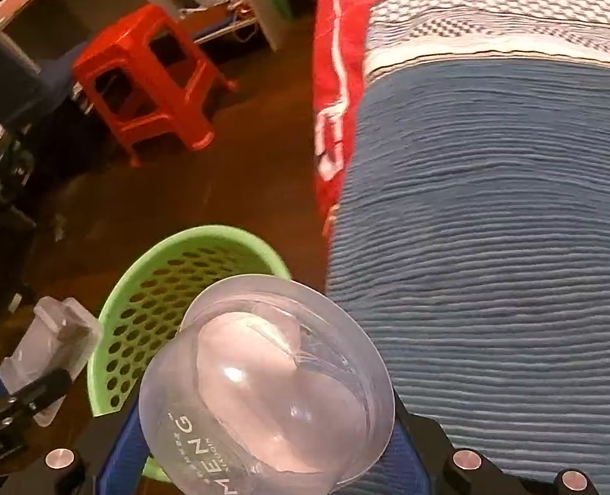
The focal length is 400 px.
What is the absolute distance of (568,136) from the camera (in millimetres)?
204

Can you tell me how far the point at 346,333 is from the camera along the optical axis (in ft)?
0.32

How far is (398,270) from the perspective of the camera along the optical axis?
0.21 meters

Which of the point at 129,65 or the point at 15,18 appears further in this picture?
the point at 15,18

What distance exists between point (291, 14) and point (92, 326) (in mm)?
1736

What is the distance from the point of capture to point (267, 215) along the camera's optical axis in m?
1.00

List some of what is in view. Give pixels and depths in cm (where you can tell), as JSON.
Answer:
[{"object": "green basket", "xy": [157, 288], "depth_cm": 47.5}, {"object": "clear round plastic cup", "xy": [267, 404]}, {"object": "blue blanket", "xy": [550, 263], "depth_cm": 16.5}]

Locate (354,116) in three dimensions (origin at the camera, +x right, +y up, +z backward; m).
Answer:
(0.043, 0.112, -0.323)

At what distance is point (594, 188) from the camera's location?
0.590 ft

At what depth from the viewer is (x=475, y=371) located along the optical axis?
0.15 meters

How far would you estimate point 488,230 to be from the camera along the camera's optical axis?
0.19 m

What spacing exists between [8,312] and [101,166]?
0.71 meters

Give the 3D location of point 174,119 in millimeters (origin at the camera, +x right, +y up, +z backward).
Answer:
(-405, 414, -1172)

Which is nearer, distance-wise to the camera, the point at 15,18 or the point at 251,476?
the point at 251,476

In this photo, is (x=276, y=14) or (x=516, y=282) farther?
(x=276, y=14)

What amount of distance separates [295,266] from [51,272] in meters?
0.95

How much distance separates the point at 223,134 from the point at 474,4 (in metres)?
1.04

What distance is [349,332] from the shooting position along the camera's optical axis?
0.10m
